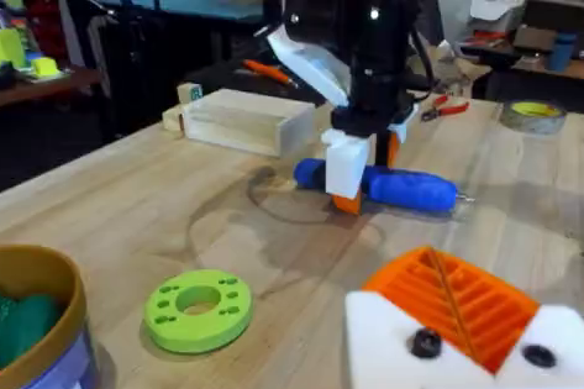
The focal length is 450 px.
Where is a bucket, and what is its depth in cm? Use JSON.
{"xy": [6, 334], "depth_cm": 28.0}
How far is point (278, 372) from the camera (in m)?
0.346
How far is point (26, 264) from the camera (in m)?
0.320
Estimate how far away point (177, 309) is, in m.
0.376
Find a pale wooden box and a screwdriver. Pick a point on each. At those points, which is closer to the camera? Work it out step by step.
Pale wooden box: at (242, 122), depth ≈ 69.8 cm
Screwdriver: at (408, 189), depth ≈ 52.8 cm
Compare the depths: 52.8 < 69.8
Closer: screwdriver
